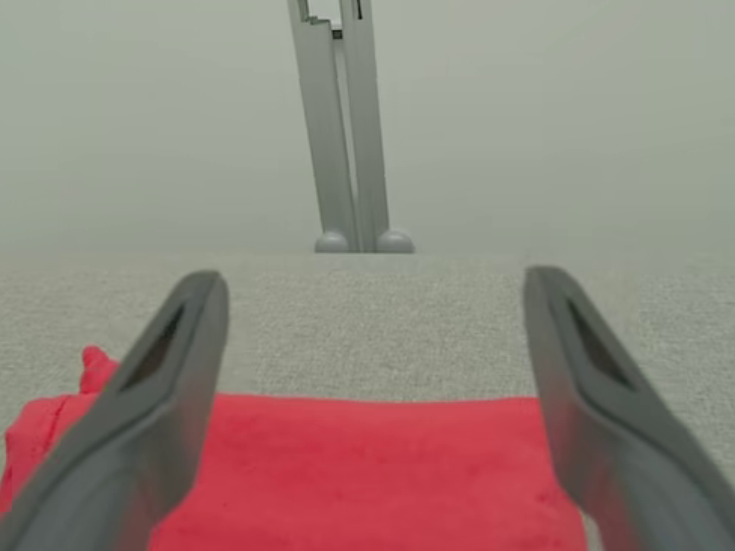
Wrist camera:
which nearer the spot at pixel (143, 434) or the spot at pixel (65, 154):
The spot at pixel (143, 434).
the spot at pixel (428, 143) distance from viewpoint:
29.8 in.
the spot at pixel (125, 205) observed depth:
34.3 in.
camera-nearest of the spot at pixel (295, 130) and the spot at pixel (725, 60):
The spot at pixel (725, 60).
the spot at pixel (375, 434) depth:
10.8 in.
